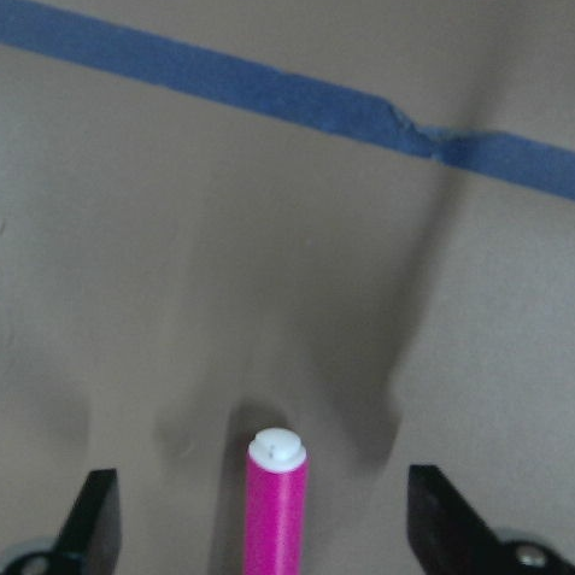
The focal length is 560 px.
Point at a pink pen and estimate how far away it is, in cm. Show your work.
Position in the image: (277, 459)
Endpoints: (245, 500), (304, 503)
Size in pixels = sqrt((304 - 245)^2 + (503 - 500)^2) = 59 px
Actual size ≈ 1.6 cm
Distance from the camera = focal length * actual size / size in pixels = 560 * 1.6 / 59 = 15.2 cm
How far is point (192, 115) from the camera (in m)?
0.125
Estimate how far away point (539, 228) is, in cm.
12.9
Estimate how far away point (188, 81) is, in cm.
12.2
